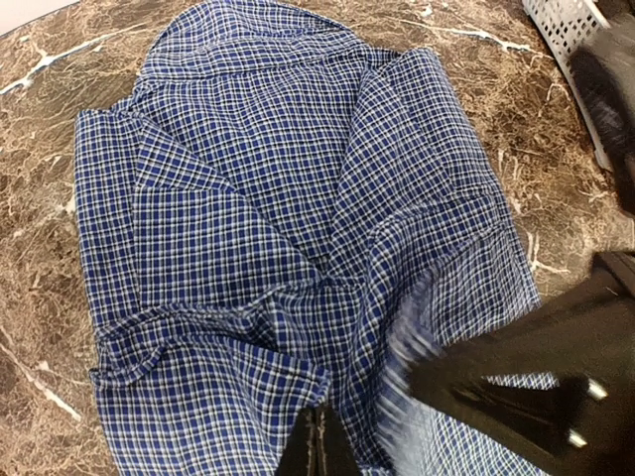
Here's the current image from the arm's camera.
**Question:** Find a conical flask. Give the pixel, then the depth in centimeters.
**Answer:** I don't see a conical flask.

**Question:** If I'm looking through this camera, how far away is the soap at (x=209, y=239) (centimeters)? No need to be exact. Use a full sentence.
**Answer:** I can't spot any soap.

**Question:** Please give distance of the spot at (x=83, y=282) from the blue shirt at (x=249, y=198). Measure in centimeters. No need to be exact. Use a full sentence.
**Answer:** Going straight from the spot at (x=83, y=282) to the blue shirt at (x=249, y=198) covers 12cm.

